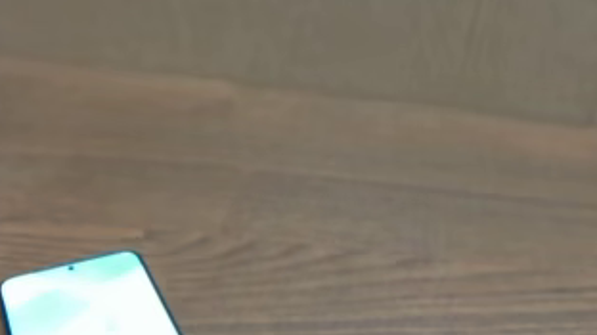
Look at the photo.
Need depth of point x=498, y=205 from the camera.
The picture puts point x=498, y=205 at a depth of 469 mm.
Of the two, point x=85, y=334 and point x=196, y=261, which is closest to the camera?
Of point x=85, y=334 and point x=196, y=261, the lower depth value goes to point x=85, y=334.
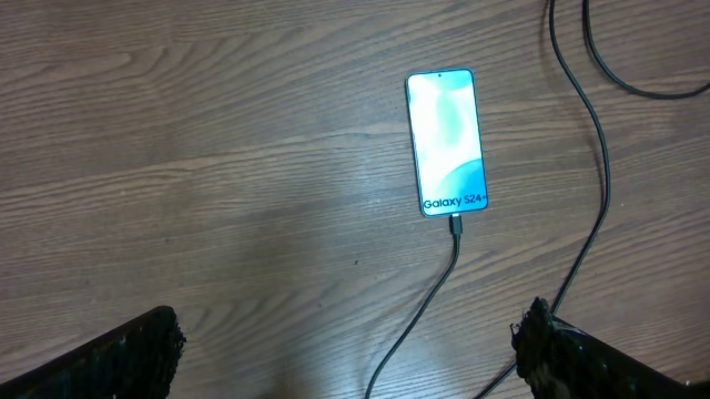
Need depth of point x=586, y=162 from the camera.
The picture puts point x=586, y=162 at a depth of 416 mm.
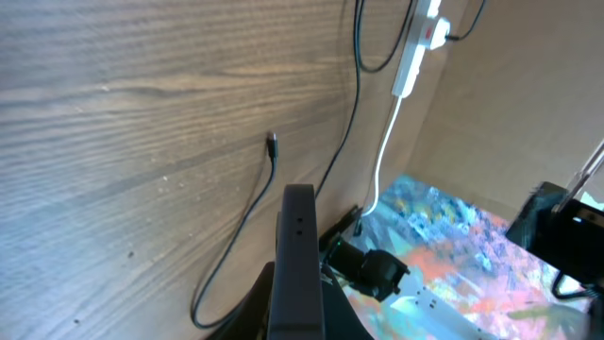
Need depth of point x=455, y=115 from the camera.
The picture puts point x=455, y=115 at a depth of 910 mm.
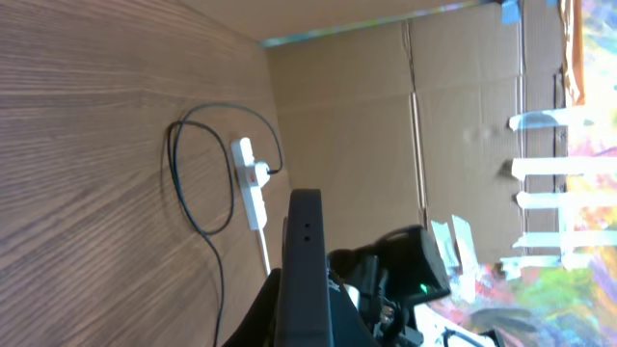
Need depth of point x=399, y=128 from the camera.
The picture puts point x=399, y=128 at a depth of 983 mm.
